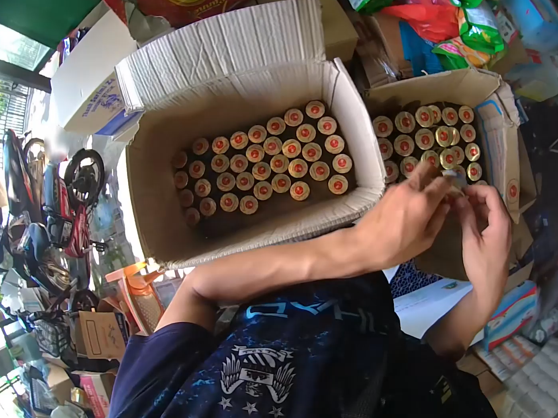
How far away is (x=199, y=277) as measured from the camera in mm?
300

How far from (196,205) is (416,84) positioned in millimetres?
587

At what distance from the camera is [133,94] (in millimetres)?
413

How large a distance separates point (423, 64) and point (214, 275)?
60.7 centimetres

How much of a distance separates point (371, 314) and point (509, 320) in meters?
1.66

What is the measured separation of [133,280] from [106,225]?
0.93 meters

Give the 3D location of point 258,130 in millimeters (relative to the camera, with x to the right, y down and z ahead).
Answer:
(-56, -202, 613)

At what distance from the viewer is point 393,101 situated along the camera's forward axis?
18.43 inches

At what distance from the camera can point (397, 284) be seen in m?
1.35

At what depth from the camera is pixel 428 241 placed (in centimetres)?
22.7

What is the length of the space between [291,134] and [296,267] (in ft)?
1.40

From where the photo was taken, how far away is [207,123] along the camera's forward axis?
0.58 metres

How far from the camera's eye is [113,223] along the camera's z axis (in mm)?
1800

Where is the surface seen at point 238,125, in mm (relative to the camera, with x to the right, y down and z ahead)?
(-109, -215, 607)

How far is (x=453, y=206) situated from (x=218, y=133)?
0.56 m

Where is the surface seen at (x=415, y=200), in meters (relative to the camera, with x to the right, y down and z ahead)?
(0.131, -0.008, 0.210)

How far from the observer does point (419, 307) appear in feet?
3.55

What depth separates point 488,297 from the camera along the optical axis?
0.610ft
